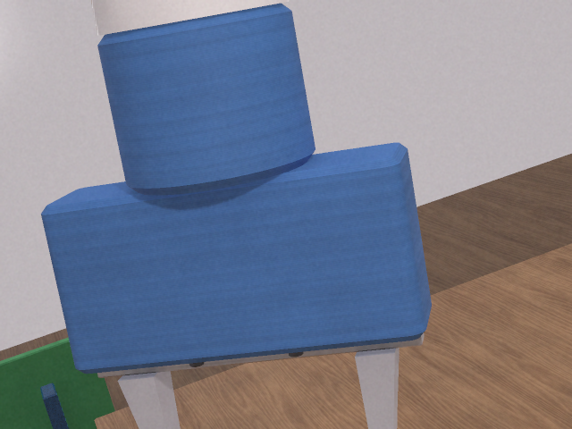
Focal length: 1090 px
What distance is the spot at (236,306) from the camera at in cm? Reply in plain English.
The spot at (236,306) has a depth from the camera of 35.0 cm.
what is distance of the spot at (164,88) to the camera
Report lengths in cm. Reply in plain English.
Seen from the camera, the spot at (164,88) lies at a depth of 32.4 cm.
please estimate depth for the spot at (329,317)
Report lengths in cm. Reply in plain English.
The camera sees the spot at (329,317) at a depth of 34.5 cm.
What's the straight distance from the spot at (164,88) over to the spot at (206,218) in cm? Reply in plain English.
The 3D distance between the spot at (164,88) and the spot at (206,218) comes to 4.5 cm.
